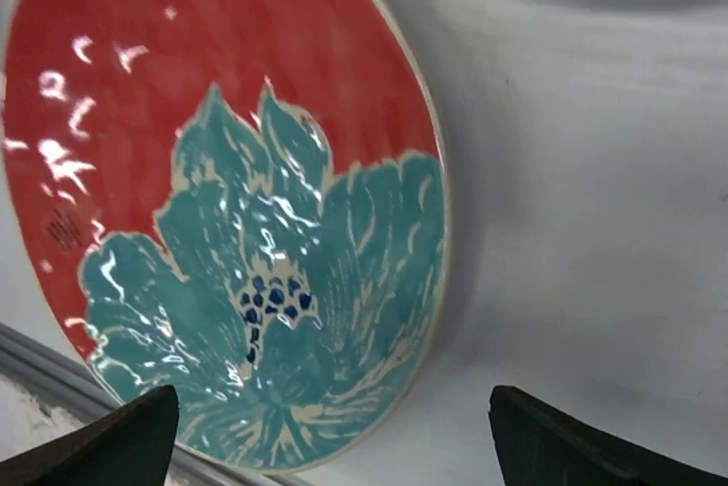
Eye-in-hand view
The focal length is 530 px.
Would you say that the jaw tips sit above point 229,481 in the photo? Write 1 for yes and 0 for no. 1.
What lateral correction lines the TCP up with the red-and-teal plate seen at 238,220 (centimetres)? That's 3.6 cm to the left.
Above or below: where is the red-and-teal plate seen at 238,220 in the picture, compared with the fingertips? In the picture, the red-and-teal plate seen at 238,220 is above the fingertips.
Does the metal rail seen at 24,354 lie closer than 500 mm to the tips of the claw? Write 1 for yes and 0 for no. 1
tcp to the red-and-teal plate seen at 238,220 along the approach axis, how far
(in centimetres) The red-and-teal plate seen at 238,220 is 8.2 cm ahead.
